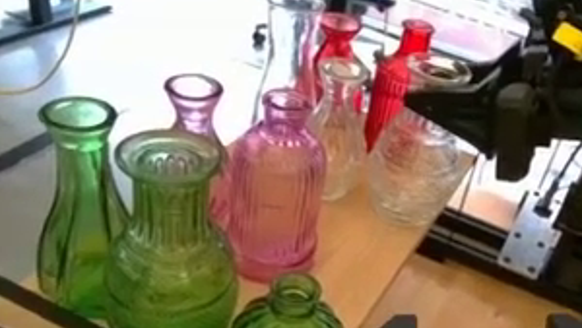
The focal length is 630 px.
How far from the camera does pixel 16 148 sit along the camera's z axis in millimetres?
2346

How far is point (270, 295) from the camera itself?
33.1 cm

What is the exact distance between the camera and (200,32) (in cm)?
341.0

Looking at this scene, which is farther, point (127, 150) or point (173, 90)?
point (173, 90)

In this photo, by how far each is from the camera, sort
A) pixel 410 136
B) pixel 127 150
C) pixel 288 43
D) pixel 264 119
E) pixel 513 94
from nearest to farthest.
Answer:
pixel 127 150
pixel 513 94
pixel 264 119
pixel 410 136
pixel 288 43

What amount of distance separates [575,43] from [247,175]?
0.731 ft

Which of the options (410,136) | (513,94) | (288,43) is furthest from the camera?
(288,43)

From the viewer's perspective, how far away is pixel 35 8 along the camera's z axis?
3150mm

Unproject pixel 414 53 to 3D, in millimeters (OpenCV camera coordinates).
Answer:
(109, -97, 553)

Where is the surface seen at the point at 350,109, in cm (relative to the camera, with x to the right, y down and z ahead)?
(4.9, -4.3, 50.5)

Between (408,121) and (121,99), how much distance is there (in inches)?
93.46

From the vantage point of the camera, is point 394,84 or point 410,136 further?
point 394,84

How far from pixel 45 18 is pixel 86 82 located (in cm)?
56.3

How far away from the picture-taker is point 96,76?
9.379 feet

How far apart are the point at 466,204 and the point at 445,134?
0.351 metres

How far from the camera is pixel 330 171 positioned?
522mm

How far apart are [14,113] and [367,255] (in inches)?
91.35

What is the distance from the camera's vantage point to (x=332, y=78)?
0.497 m

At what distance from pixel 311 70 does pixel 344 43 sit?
0.079m

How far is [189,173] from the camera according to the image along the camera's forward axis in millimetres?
323

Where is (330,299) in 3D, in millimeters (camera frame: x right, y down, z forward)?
(28, 94, 435)

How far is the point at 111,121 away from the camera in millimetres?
361
